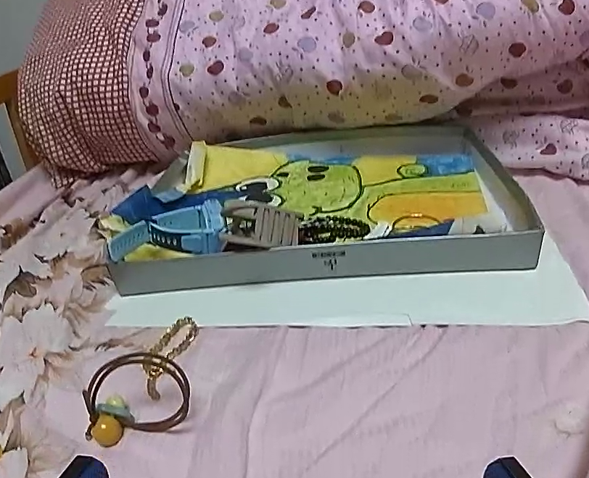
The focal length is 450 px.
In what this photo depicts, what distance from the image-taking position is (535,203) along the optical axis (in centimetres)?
40.4

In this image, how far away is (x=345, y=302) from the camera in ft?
1.013

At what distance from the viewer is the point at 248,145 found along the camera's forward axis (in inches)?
21.42

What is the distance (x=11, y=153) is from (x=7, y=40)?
41.9 cm

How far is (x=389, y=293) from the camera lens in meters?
0.311

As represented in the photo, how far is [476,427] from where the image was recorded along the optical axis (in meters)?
0.202

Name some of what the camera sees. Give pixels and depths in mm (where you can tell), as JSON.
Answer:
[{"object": "gold chain", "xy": [175, 340]}, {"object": "grey watch band", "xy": [260, 224]}, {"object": "grey shallow tray", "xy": [333, 264], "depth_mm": 326}, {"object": "rolled pink dotted quilt", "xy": [376, 47], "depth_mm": 423}, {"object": "yellow bead", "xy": [107, 430], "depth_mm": 219}, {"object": "blue watch", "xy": [177, 235], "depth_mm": 358}]

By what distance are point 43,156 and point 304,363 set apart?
56.6 cm

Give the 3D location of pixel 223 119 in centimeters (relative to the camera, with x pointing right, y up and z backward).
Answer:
(-8.4, 14.7, -52.1)

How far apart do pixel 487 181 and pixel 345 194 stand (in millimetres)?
150

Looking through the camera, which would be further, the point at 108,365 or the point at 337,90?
the point at 337,90

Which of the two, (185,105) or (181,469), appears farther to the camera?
(185,105)

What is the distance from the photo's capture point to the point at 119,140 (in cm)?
56.7

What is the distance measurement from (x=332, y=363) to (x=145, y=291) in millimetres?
179

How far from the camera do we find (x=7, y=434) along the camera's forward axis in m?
0.229

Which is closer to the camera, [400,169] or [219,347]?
[219,347]

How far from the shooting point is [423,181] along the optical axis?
18.04 inches

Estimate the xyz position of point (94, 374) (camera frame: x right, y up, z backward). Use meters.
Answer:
(-0.138, -0.087, -0.274)
